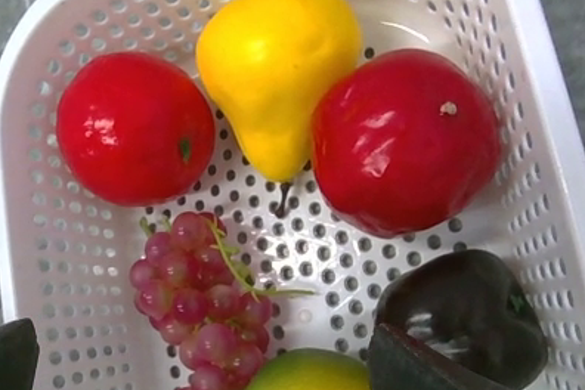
Q: 1 inch wide hole, the toy fruit seen at x=405, y=130 pass or not
Return JSON.
A: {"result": false}
Q: Hey, which is nearer the camera, the yellow fruit seen at x=284, y=42 or the toy fruit seen at x=405, y=130? Return JSON.
A: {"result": "toy fruit"}
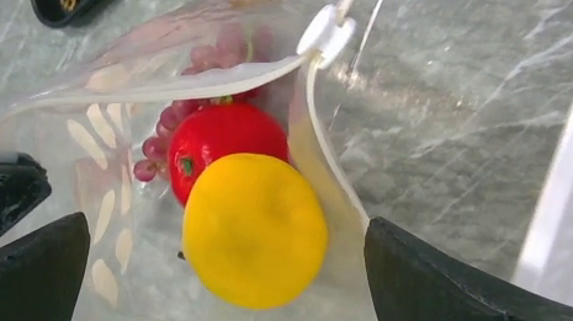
Q: 6.1 inches wide hole, the yellow citrus seen at x=256, y=235 pass or not
Return JSON.
A: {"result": true}
